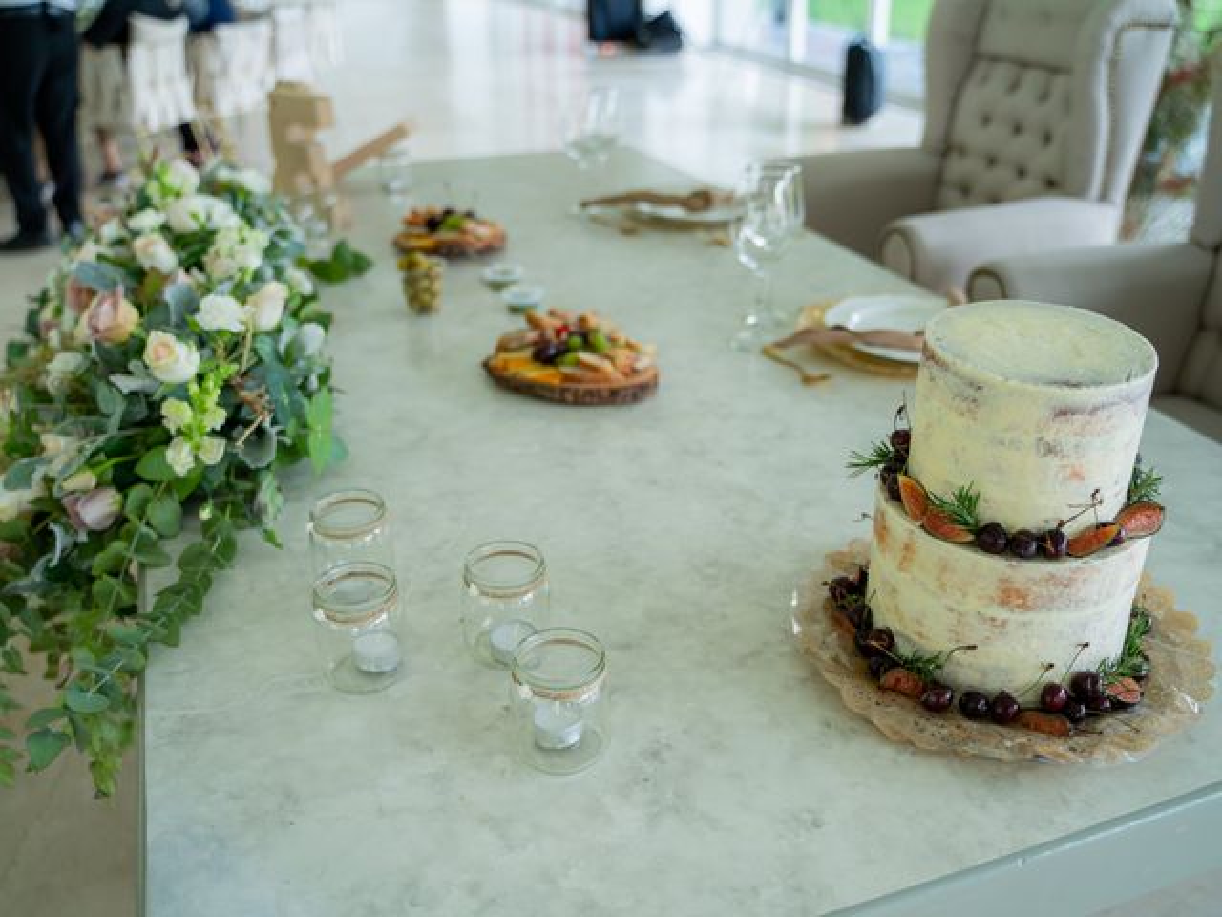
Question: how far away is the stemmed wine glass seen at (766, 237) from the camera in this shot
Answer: Around 1989 mm.

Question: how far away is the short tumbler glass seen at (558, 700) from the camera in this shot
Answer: Around 1329 mm.

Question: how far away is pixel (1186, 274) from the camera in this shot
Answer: Around 2483 mm.

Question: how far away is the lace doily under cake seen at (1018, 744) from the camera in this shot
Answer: Around 1341 mm.

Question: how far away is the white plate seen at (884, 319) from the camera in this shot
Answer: Around 2079 mm.

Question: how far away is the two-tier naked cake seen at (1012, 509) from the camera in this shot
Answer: Around 1313 mm.

